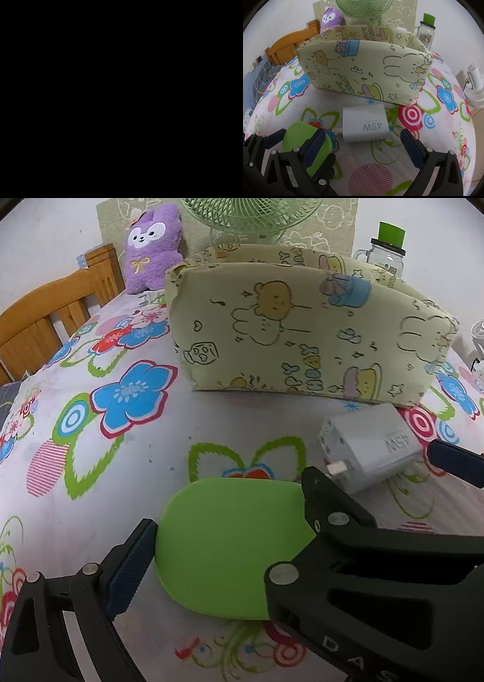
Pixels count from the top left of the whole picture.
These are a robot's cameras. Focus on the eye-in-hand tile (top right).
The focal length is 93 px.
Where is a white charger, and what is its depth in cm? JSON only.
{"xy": [365, 125], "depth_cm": 10.7}
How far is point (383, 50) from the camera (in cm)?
7.8
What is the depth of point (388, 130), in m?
0.10
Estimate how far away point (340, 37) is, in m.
0.20
